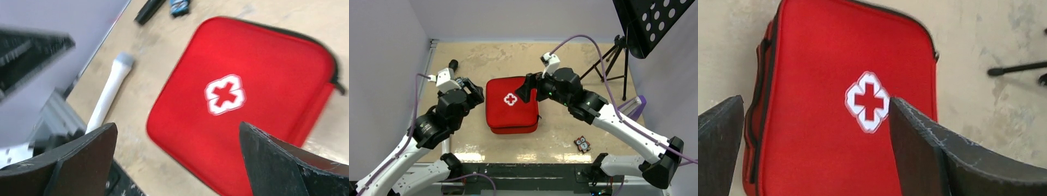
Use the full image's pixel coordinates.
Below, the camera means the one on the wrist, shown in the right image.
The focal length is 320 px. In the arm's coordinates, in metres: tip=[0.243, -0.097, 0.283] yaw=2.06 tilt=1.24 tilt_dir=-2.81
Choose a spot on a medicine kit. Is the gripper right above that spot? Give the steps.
Medicine kit: pixel (844, 123)
Spot straight below the gripper: (725, 145)
Offset right in the image ≈ 0.101 m
Offset up in the image ≈ 0.019 m
Image right, in the arm's axes = (cos(yaw), sin(yaw)) = (cos(2.06), sin(2.06)) = (-0.470, 0.883)
Image up, in the arm's axes = (-sin(yaw), cos(yaw)) = (-0.883, -0.470)
Move = offset right × image right + offset up × image up = 0.101 × (-0.470, 0.883) + 0.019 × (-0.883, -0.470) = (-0.064, 0.080) m
New position = tip + move = (0.243, -0.097) + (-0.064, 0.080) = (0.179, -0.017) m
Distance to move = √((-0.064)² + 0.080²) = 0.102 m
Lined up (within 0.02 m)? 0.102 ≥ 0.02, so no
